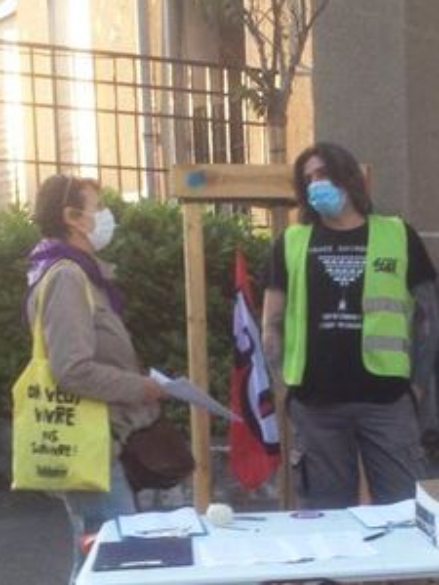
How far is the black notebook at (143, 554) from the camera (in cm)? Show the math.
Edges: (94, 555), (193, 550)
Real size ≈ 27.9 cm
Size in pixels = sqrt((193 - 94)^2 + (555 - 550)^2) = 99 px
Focal length ≈ 1260 px
Distance = focal length * real size / size in pixels = 1260 * 27.9 / 99 = 355.1 cm
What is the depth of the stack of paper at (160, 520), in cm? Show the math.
Edges: (116, 529), (202, 520)
Real size ≈ 27.3 cm
Size in pixels = sqrt((202 - 116)^2 + (529 - 520)^2) = 86 px
Distance = focal length * real size / size in pixels = 1260 * 27.3 / 86 = 400.0 cm
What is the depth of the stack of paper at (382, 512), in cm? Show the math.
Edges: (350, 513), (415, 506)
Real size ≈ 21.5 cm
Size in pixels = sqrt((415 - 350)^2 + (513 - 506)^2) = 65 px
Distance = focal length * real size / size in pixels = 1260 * 21.5 / 65 = 416.8 cm
